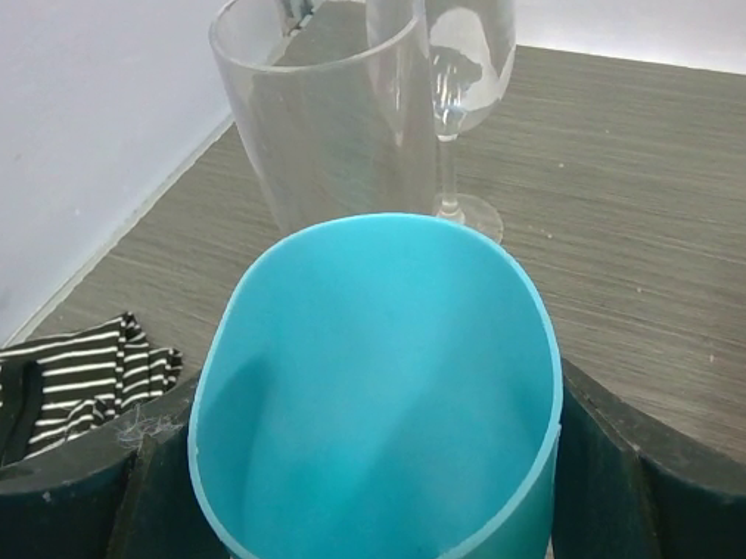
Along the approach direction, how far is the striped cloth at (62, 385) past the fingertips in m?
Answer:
0.085 metres.
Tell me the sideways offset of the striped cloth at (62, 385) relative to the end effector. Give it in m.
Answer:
0.185 metres to the left.
